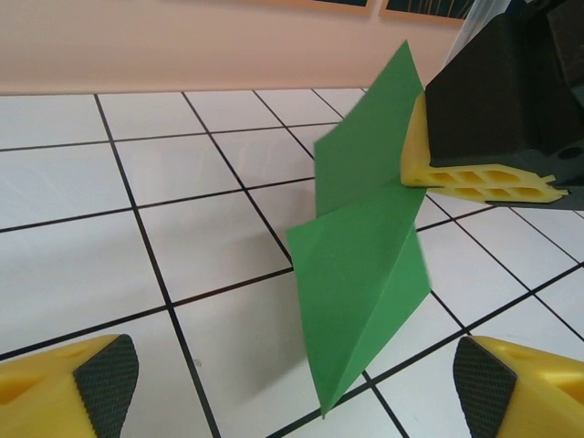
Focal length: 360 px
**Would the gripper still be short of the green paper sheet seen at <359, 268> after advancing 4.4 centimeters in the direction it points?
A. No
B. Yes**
B

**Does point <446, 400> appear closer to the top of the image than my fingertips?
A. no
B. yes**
A

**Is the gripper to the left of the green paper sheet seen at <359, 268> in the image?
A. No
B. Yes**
B

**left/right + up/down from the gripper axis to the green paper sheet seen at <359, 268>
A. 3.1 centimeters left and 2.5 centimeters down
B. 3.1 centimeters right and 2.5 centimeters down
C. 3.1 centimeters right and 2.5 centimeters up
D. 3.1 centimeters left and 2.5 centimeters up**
B

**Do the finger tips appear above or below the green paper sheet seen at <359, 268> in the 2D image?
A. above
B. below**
B

